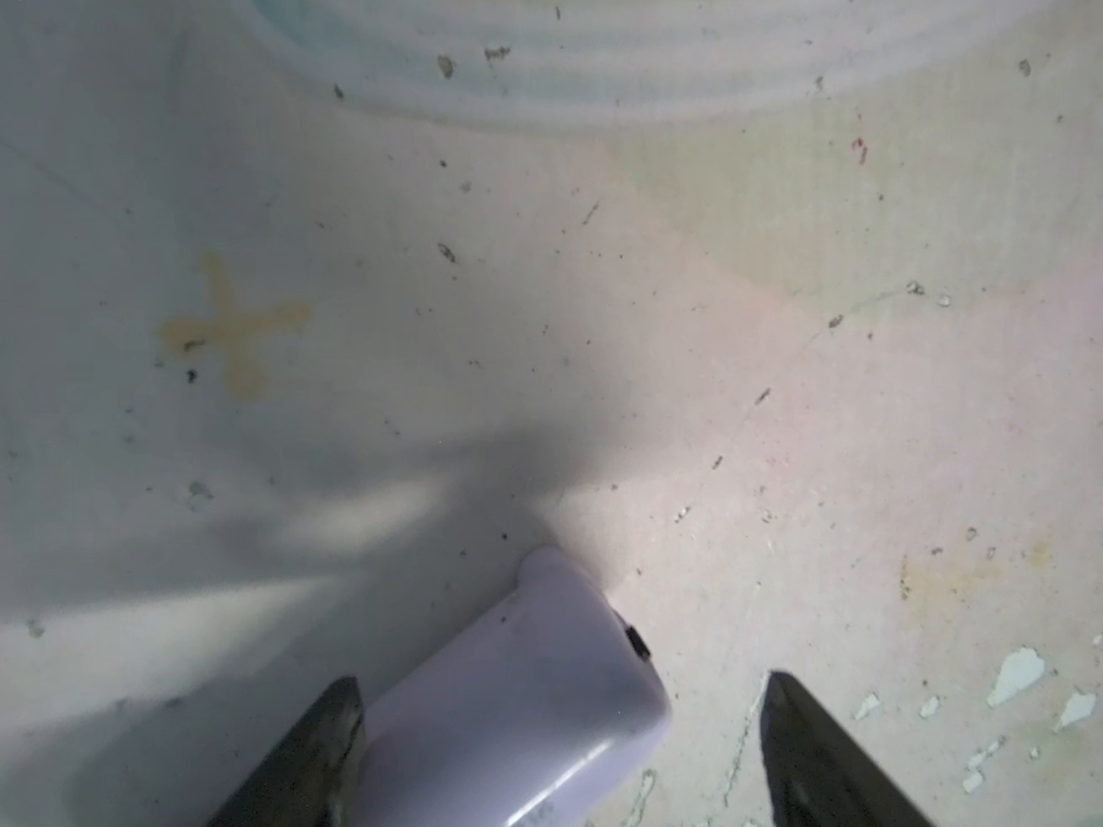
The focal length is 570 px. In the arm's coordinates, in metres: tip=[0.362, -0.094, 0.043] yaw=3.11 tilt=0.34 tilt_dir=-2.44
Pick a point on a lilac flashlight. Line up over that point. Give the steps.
Lilac flashlight: pixel (516, 704)
Where the gripper would land: (562, 683)
Gap right in the image ~ -0.008 m
Gap up in the image ~ -0.002 m
Image right, in the arm's axes = (cos(yaw), sin(yaw)) = (cos(3.11), sin(3.11)) = (-1.000, 0.032)
Image up, in the arm's axes = (-sin(yaw), cos(yaw)) = (-0.032, -1.000)
Move = gap right * image right + gap up * image up = -0.008 * (-1.000, 0.032) + (-0.002) * (-0.032, -1.000) = (0.008, 0.002) m
New position = tip + move = (0.362, -0.094) + (0.008, 0.002) = (0.370, -0.092) m
Length of the move = sqrt(0.008**2 + 0.002**2) = 0.008 m
Lined up before the move (within 0.02 m)? 0.008 < 0.02, so yes
